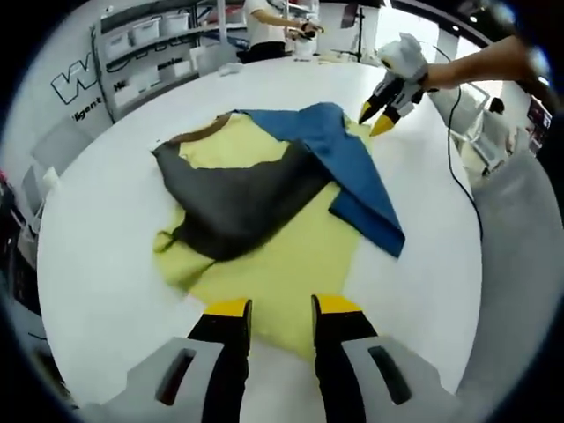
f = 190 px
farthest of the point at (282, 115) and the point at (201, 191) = the point at (282, 115)
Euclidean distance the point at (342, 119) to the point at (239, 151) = 177 mm
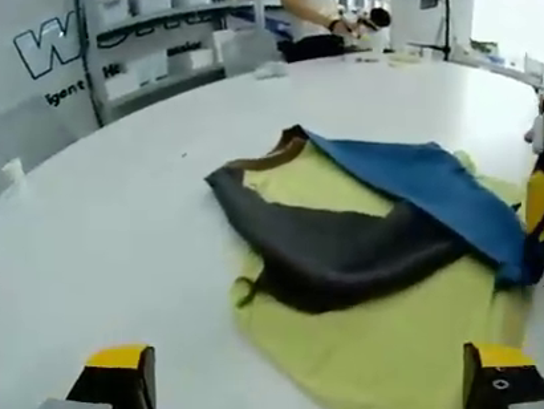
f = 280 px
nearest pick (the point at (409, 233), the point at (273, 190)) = the point at (409, 233)
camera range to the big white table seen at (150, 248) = 286 mm
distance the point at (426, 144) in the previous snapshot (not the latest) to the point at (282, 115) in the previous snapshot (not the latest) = 300 mm
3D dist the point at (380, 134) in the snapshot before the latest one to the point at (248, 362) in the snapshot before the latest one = 380 mm
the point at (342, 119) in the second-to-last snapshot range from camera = 277 mm
